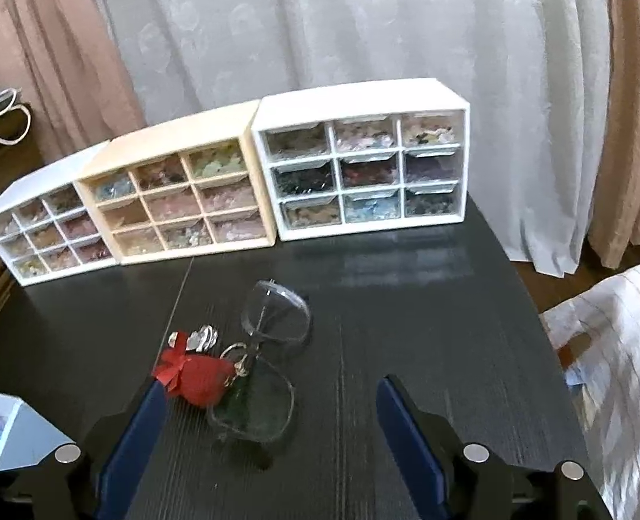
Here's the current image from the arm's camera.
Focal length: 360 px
In this photo, of the surface at column 426, row 169 and the small silver charm at pixel column 203, row 337, the more distant one is the surface at column 426, row 169.
In this photo, of the surface at column 353, row 290 and the surface at column 30, row 59, the more distant one is the surface at column 30, row 59.
In this photo, of the counter at pixel column 389, row 320 and the surface at column 27, row 169, the more distant one is the surface at column 27, row 169.
In this photo, of the surface at column 501, row 302 and the surface at column 246, row 185, the more distant one is the surface at column 246, row 185.
The z-distance from the camera to the surface at column 5, row 338 is 29.2 centimetres.
